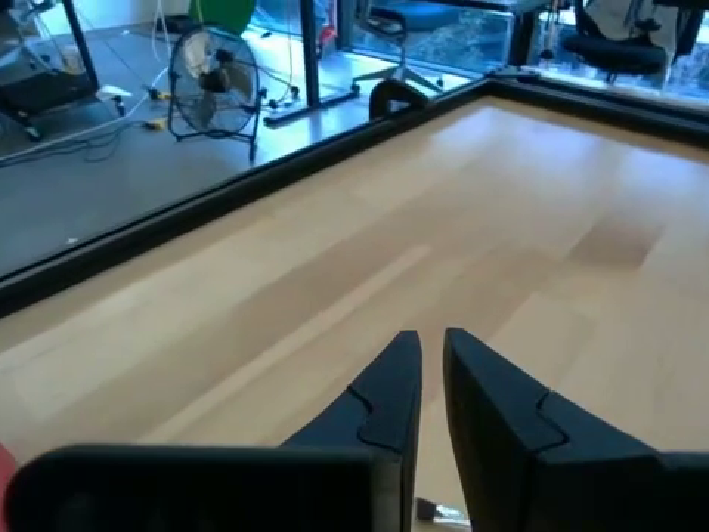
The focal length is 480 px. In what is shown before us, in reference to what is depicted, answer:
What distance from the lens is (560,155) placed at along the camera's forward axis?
513 millimetres

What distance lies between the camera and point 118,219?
2.167 metres

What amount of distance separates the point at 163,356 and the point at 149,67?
13.240 feet

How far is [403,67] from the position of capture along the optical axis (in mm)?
3477

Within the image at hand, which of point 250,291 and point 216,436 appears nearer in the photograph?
point 216,436

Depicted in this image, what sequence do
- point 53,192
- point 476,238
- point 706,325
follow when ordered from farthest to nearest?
1. point 53,192
2. point 476,238
3. point 706,325

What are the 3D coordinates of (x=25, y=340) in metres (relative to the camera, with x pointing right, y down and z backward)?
(-0.200, 0.046, -0.297)

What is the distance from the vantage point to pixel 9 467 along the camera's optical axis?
0.685 ft

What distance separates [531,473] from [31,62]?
4160 mm

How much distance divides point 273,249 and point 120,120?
317.4 centimetres

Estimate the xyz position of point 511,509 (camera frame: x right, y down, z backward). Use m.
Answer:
(0.021, 0.032, -0.061)

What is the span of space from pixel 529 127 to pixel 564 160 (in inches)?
3.73

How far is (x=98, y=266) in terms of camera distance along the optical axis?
13.73 inches

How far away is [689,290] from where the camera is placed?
327 millimetres

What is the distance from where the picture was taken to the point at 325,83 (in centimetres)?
358.8

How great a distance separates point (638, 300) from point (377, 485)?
340mm

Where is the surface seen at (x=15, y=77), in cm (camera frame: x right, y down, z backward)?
(-216.5, -120.4, -314.0)

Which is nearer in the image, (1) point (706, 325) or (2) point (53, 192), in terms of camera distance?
(1) point (706, 325)

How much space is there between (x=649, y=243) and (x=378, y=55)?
372.3 cm

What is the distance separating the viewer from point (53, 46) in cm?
338.0

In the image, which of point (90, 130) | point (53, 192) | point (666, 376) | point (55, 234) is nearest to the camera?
point (666, 376)

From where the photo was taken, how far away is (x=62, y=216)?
219.6 cm

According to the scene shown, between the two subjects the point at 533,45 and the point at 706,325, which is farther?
the point at 533,45
